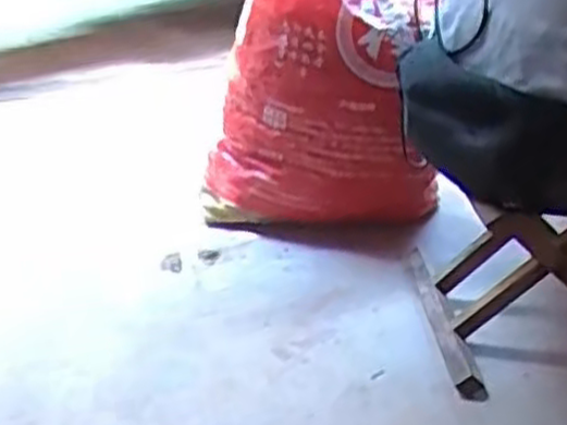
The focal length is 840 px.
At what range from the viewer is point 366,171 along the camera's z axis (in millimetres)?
1373

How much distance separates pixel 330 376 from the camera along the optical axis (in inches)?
44.95

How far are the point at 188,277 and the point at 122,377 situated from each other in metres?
0.254

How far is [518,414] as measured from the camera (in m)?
1.093

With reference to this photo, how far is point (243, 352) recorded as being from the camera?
118.1 centimetres

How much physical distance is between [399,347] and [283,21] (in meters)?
0.536

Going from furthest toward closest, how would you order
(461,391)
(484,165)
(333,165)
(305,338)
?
(333,165), (305,338), (461,391), (484,165)

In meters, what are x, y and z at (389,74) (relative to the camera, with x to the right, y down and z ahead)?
(0.170, -0.222, 1.365)

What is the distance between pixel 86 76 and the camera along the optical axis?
7.950 feet

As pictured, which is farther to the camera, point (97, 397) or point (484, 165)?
point (97, 397)

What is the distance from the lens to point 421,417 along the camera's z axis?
3.494ft

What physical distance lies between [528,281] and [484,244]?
98 mm

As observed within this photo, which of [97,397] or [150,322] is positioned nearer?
[97,397]

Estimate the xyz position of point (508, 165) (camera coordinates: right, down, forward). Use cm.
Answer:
(25.4, -5.4, 96.5)

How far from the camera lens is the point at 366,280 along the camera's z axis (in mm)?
1337

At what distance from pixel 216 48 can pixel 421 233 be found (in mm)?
1187

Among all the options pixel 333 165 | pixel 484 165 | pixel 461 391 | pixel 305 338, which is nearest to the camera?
pixel 484 165

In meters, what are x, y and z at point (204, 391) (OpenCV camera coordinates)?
(-0.105, 0.236, 1.117)

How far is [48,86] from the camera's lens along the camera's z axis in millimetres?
2292

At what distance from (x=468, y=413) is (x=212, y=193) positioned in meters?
0.582

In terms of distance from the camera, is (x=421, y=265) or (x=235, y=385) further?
(x=421, y=265)

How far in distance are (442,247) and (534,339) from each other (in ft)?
0.685

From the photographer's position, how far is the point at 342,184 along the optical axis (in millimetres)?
1388
